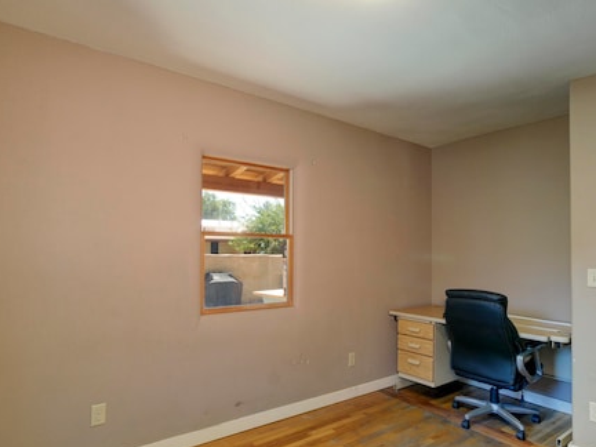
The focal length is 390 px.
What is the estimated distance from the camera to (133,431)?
249cm

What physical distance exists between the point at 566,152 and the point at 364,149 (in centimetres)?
174

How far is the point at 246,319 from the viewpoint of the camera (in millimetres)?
2981

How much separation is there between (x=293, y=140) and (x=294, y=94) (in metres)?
0.38

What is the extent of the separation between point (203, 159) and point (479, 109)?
2.28 metres

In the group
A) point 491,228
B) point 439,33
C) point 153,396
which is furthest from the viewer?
point 491,228

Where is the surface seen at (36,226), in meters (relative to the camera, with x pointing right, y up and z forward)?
(-1.44, -0.02, 2.27)

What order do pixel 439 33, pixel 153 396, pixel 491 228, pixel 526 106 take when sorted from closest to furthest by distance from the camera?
pixel 439 33
pixel 153 396
pixel 526 106
pixel 491 228

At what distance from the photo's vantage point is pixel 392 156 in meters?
4.05

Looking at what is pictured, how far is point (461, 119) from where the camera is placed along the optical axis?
3482mm

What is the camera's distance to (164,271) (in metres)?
2.66

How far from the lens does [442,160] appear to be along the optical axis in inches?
170

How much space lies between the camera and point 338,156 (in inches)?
142

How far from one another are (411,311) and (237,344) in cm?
184

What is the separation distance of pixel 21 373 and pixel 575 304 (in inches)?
133

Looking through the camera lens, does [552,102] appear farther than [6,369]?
Yes

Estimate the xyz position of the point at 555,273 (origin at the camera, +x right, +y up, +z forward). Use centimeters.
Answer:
(227, -44, 330)

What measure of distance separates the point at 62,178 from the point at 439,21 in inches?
88.7

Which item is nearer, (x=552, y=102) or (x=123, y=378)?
(x=123, y=378)

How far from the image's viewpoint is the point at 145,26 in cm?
220

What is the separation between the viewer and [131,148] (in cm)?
258

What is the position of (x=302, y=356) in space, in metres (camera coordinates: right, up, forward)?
(0.05, -1.12, 3.25)

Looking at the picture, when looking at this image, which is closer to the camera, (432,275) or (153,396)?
(153,396)
